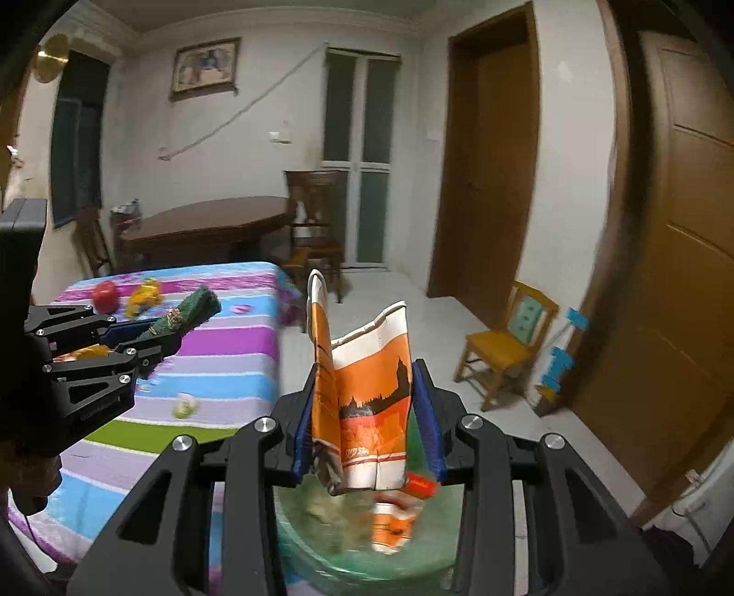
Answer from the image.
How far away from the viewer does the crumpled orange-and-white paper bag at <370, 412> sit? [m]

Approx. 0.116m

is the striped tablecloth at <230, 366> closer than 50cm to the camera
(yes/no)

Yes

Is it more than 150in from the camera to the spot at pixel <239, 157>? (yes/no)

No

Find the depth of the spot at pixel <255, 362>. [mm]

Approx. 361mm

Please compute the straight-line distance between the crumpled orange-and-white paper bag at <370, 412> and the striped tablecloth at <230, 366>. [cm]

Approx. 30.2cm

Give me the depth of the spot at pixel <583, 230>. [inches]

Approx. 32.6in

